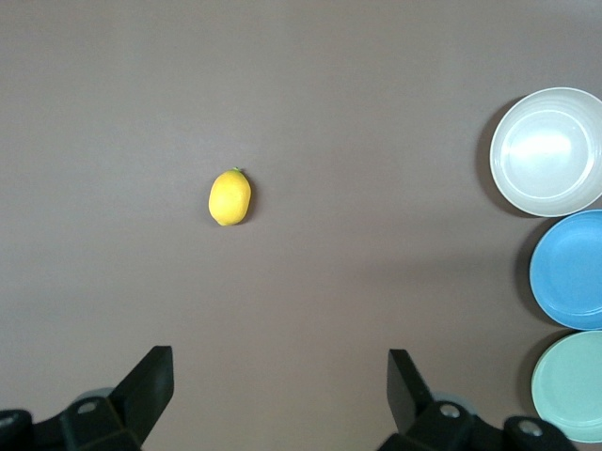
pixel of the green plate - [568, 385]
measured depth of the lemon - 0.56 m.
the beige plate depth - 0.57 m.
blue plate (x, y) - [568, 271]
depth to the spot at pixel [426, 396] - 0.12 m.
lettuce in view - False.
